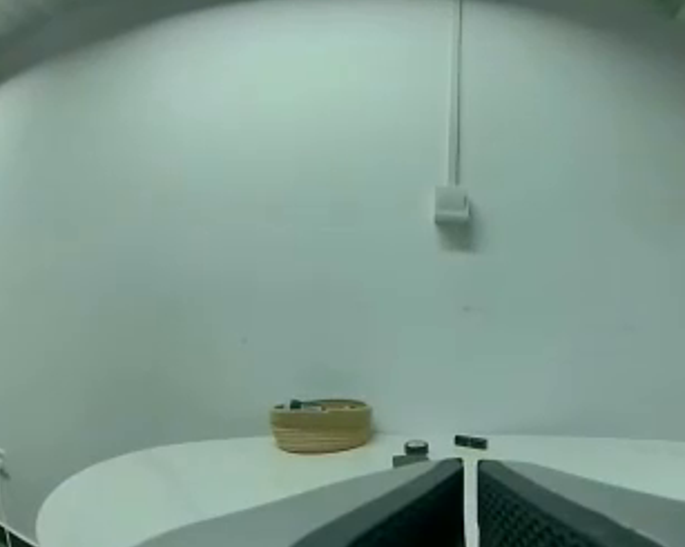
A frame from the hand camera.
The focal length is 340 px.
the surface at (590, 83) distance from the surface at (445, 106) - 52.4 centimetres
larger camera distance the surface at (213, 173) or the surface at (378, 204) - the surface at (213, 173)
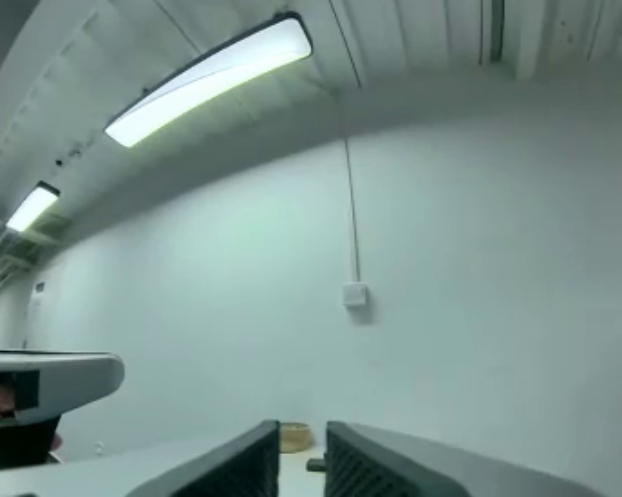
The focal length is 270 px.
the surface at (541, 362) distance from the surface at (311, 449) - 86.3 centimetres
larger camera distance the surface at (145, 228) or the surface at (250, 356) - the surface at (145, 228)
